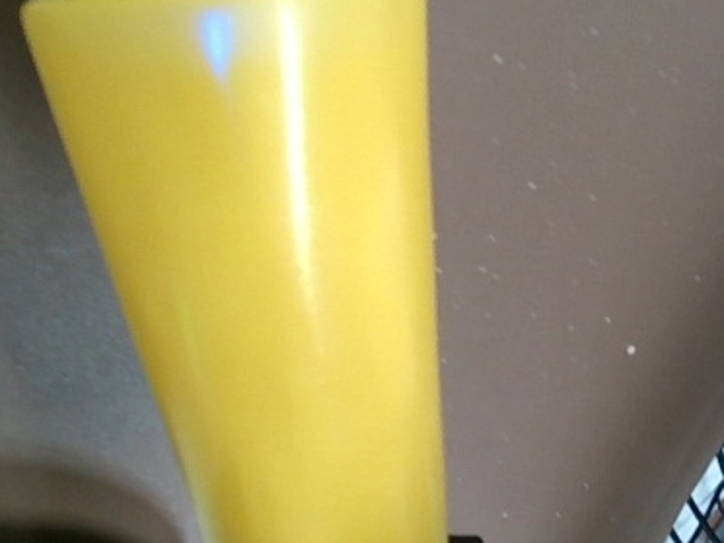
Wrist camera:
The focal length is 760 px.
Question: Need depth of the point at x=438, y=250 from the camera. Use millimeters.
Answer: 270 millimeters

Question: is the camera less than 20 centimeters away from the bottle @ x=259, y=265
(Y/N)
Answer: Y

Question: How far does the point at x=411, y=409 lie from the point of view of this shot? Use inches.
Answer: 3.7 inches

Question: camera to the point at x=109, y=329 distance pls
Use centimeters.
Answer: 22.0 centimeters

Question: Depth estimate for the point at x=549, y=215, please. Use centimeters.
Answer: 28.0 centimeters

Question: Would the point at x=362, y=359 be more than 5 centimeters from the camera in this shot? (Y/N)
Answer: Y

